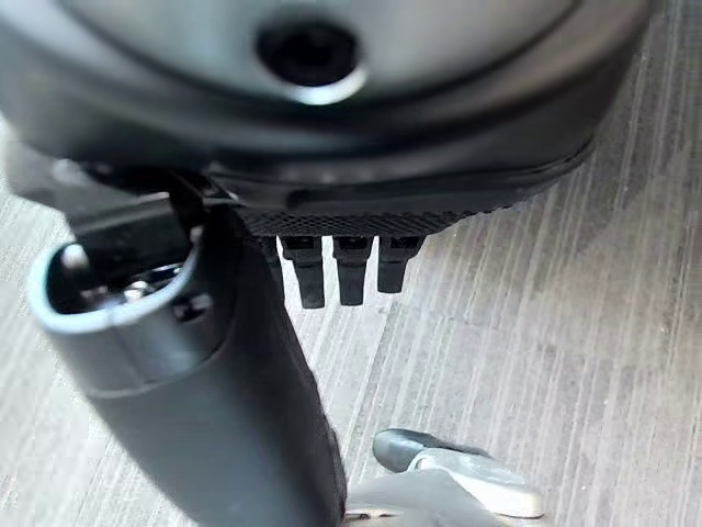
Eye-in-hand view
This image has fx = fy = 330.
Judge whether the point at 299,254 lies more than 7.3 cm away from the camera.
Yes.
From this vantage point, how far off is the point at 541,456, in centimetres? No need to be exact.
Its depth is about 54 cm.
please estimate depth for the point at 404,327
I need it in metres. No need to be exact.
About 0.64 m from the camera.
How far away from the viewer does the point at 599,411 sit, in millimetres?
About 528 mm.
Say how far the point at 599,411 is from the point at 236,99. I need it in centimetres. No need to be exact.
They're about 68 cm apart.
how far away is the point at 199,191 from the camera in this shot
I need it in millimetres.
Looks like 58 mm.
